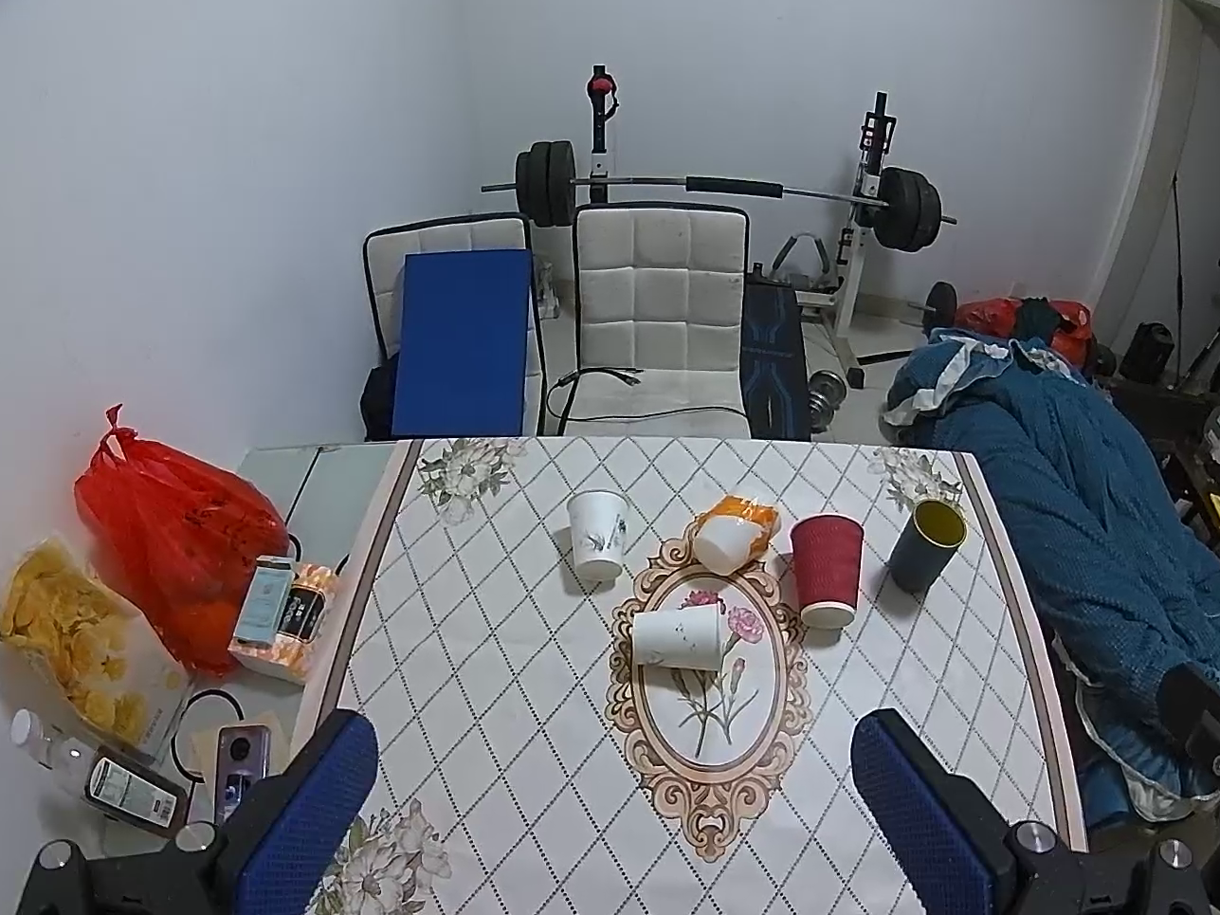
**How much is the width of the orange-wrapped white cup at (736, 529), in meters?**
0.100m.

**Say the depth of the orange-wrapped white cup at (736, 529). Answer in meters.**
0.623m.

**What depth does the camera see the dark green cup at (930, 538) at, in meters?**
0.602m.

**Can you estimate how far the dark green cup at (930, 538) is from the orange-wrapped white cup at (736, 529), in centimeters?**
23.5cm.

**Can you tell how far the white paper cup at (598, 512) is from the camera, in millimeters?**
644mm.

